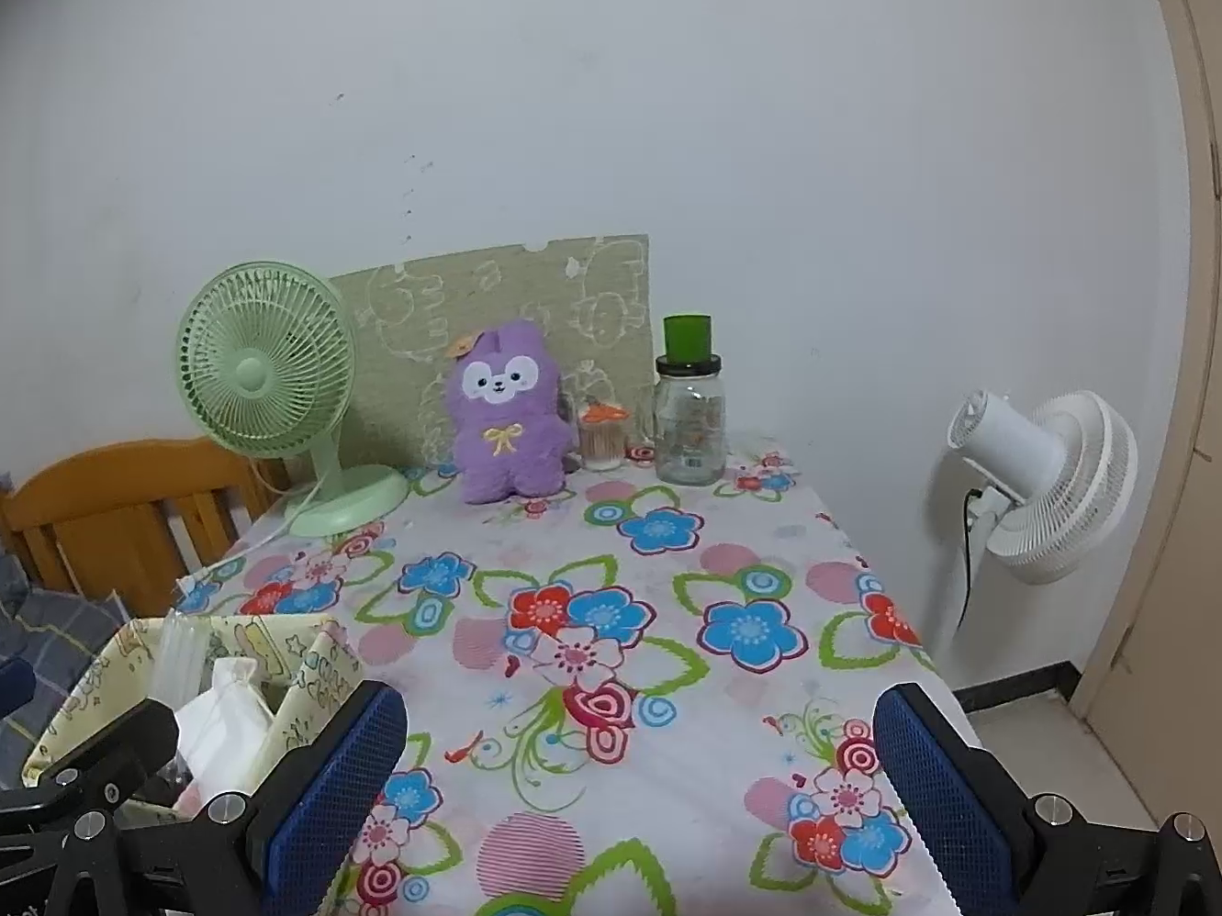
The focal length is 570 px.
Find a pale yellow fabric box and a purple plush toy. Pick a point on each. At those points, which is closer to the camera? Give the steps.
Pale yellow fabric box: at (313, 678), depth: about 25.4 cm
Purple plush toy: at (510, 412), depth: about 62.0 cm
Compare the depths: 25.4 < 62.0
Answer: pale yellow fabric box
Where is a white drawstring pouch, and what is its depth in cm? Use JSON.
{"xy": [221, 724], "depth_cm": 24.3}
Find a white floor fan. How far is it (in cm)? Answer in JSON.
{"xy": [1048, 485], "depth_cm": 61.3}
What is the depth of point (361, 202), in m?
0.584
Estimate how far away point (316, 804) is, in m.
0.070
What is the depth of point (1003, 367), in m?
0.743
